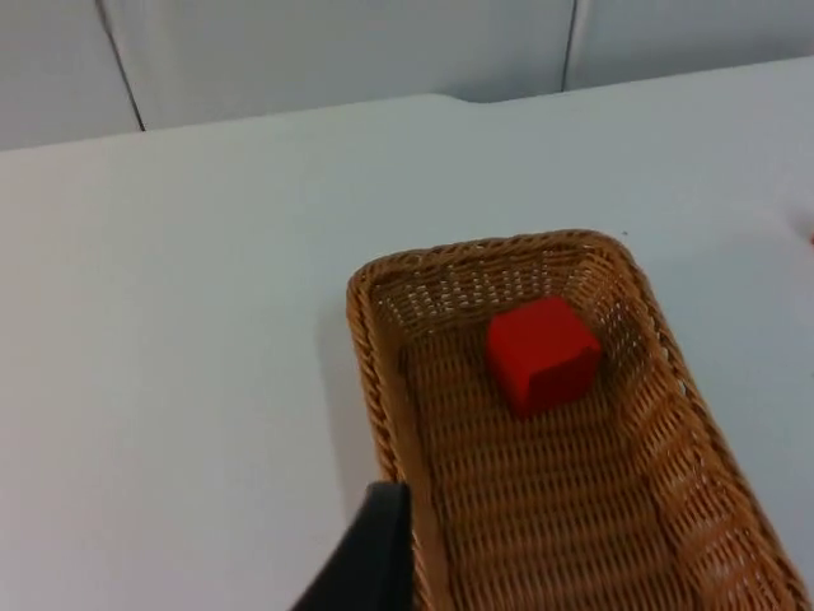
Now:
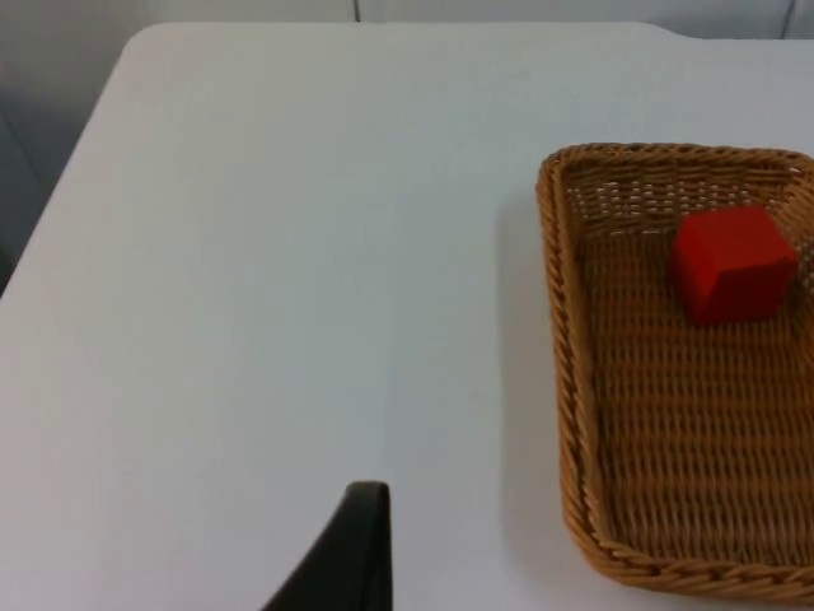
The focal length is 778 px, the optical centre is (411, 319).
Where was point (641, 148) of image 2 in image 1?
[442, 250]
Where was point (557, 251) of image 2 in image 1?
[375, 381]
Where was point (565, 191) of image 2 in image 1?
[376, 307]
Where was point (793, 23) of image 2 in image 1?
[570, 72]
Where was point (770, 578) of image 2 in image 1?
out of view
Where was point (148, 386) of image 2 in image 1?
out of view
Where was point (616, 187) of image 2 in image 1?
[425, 290]
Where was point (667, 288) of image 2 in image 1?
[489, 383]
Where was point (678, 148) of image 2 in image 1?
[477, 244]
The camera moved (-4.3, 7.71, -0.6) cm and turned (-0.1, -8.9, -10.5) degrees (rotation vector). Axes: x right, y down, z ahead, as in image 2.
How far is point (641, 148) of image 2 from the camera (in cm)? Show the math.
Same point in image 1: (442, 250)
Lens distortion: small
Corrected for the turn = (442, 250) rotated by (0.1, 8.9, 10.5) degrees = (577, 265)
Disparity in y = 265 - 148 = 117 px
Pixels from centre = 265 - 319 = -54 px
Depth = (focal length × move down - pixels from centre × move ahead) / disparity = (778 × 7.71 - (-54) × (-0.6)) / 117 = (5998.38 - 32.4) / 117 = 5965.98 / 117 = 51.0 cm
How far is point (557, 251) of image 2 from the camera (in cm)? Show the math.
Same point in image 1: (375, 381)
Lens distortion: small
Corrected for the turn = (375, 381) rotated by (0.1, 8.9, 10.5) degrees = (485, 383)
Disparity in y = 383 - 251 = 132 px
Pixels from centre = 383 - 319 = 64 px
Depth = (focal length × move down - pixels from centre × move ahead) / disparity = (778 × 7.71 - 64 × (-0.6)) / 132 = (5998.38 - (-38.4)) / 132 = 6036.78 / 132 = 45.7 cm
